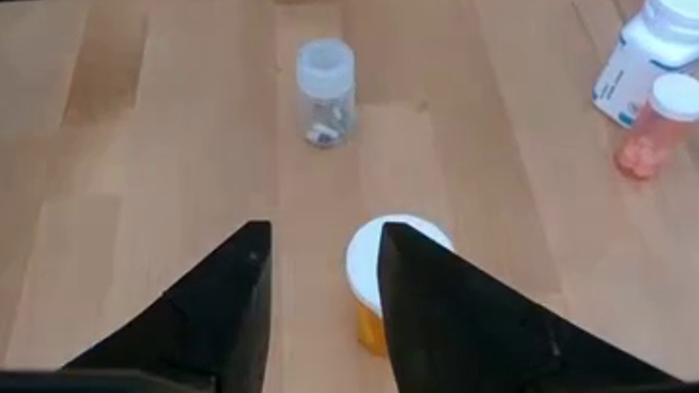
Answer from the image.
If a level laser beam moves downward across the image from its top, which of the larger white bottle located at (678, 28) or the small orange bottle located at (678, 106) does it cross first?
The larger white bottle.

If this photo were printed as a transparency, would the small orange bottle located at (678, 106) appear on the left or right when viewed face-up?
Right.

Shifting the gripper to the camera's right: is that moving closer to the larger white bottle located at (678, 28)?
Yes.

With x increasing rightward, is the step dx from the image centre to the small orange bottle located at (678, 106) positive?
Yes.

